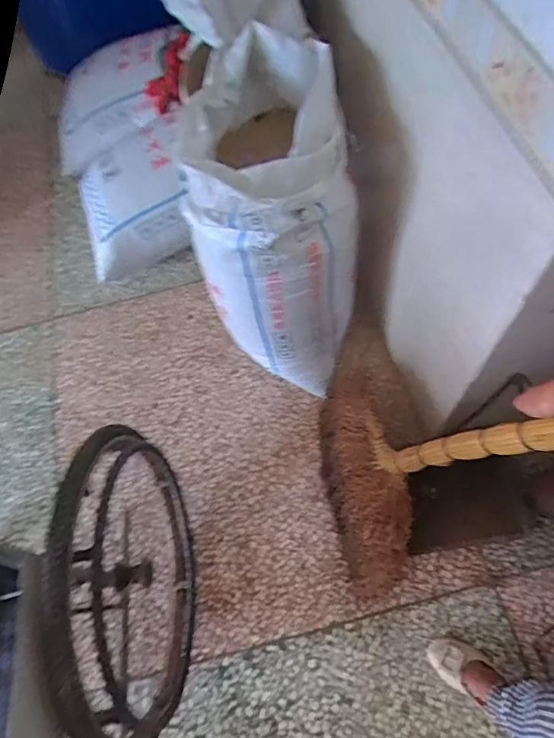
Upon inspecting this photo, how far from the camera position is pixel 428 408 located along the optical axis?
3.628 feet

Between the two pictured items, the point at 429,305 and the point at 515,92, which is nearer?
the point at 515,92

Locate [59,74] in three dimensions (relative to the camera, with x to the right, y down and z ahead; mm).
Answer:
(-946, -1281, 2068)

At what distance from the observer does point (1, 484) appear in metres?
1.287

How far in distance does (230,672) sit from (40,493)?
0.664 metres

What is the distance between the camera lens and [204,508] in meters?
1.209

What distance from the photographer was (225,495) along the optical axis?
1.224 metres

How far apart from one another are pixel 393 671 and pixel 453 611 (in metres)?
0.183

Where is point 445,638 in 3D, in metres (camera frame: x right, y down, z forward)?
(0.363, 0.582, 1.024)

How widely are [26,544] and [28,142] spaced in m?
1.566

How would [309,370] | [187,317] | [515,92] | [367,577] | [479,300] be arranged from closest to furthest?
[515,92], [479,300], [367,577], [309,370], [187,317]

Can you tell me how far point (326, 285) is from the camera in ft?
3.576

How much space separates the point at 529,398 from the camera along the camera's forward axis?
24.62 inches

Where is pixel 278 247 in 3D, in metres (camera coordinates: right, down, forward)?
(0.002, -0.222, 0.869)

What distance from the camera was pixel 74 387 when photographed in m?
1.404

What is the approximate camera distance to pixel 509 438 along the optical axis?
2.217 feet

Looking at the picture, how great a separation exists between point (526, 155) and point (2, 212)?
1.792 meters

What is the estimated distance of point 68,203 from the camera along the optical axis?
1.721 meters

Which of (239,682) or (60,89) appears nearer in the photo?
(239,682)

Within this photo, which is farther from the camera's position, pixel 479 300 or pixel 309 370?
pixel 309 370

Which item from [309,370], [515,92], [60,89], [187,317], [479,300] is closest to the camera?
[515,92]

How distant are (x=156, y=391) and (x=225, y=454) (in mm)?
294

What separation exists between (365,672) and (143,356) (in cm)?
100.6
